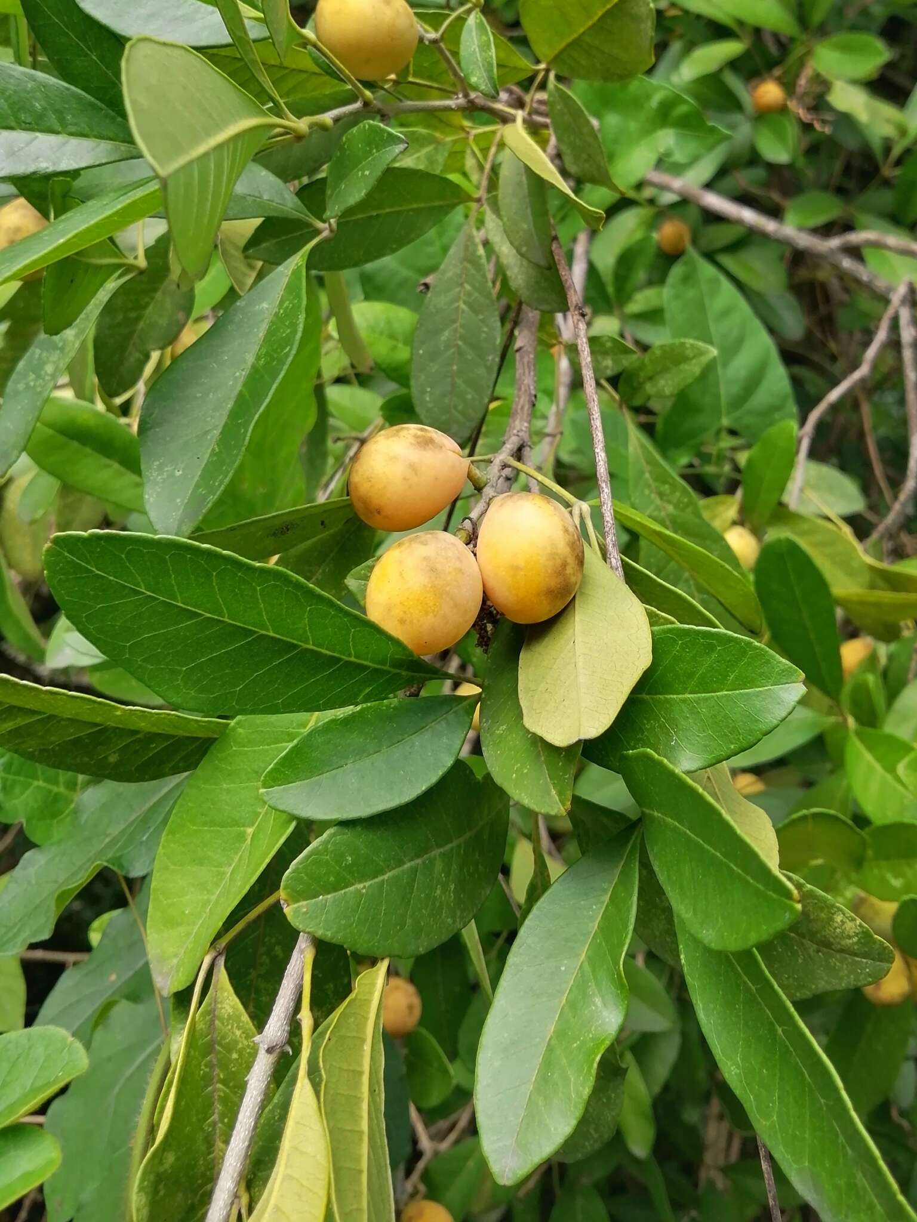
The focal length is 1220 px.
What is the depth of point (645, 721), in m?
0.241
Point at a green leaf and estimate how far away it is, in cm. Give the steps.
Position in the image: (221, 627)
Endpoints: (49, 572), (434, 675)
Span in the image = sqrt((434 - 49)^2 + (675 - 572)^2) = 399 px
Physical span ≈ 7.7 cm
Depth = focal length * physical span / span in the image = 1220 * 7.7 / 399 = 23.5 cm
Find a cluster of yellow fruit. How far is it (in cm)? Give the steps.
Position in the image: (444, 564)
Endpoints: (351, 471), (556, 613)
Span in the image = sqrt((556 - 351)^2 + (613 - 471)^2) = 249 px
Physical span ≈ 5.1 cm
Depth = focal length * physical span / span in the image = 1220 * 5.1 / 249 = 25.0 cm
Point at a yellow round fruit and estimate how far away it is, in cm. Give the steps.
Position in the image: (529, 556)
Endpoints: (520, 493), (538, 622)
Span in the image = sqrt((538 - 520)^2 + (622 - 493)^2) = 130 px
Physical span ≈ 2.6 cm
Depth = focal length * physical span / span in the image = 1220 * 2.6 / 130 = 24.4 cm
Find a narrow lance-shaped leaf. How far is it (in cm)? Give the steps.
Position in the image: (555, 1009)
Endpoints: (499, 1181), (626, 829)
Span in the image = sqrt((626 - 499)^2 + (1181 - 829)^2) = 374 px
Physical span ≈ 6.9 cm
Depth = focal length * physical span / span in the image = 1220 * 6.9 / 374 = 22.5 cm
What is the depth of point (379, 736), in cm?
24.5
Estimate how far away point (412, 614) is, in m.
0.247
